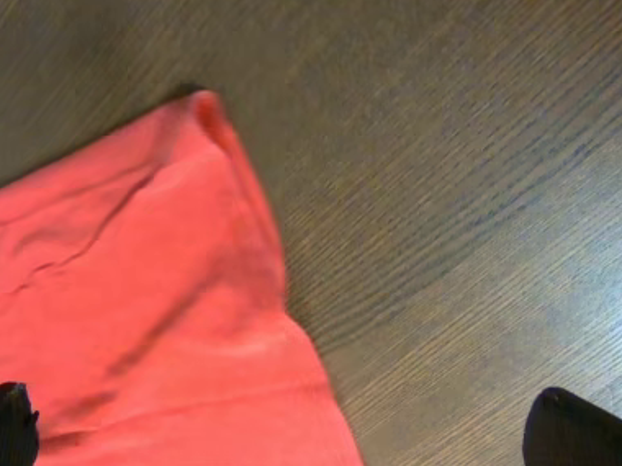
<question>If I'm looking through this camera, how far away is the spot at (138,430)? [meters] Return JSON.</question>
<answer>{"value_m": 0.330}</answer>
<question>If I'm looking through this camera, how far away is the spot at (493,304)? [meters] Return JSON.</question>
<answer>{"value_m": 0.285}</answer>
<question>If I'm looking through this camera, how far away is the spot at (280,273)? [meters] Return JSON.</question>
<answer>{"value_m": 0.297}</answer>
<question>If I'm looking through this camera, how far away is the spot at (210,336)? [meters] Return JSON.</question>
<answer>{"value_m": 0.310}</answer>
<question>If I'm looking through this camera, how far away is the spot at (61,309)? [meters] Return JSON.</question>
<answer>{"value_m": 0.319}</answer>
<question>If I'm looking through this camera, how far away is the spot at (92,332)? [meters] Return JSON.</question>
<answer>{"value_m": 0.319}</answer>
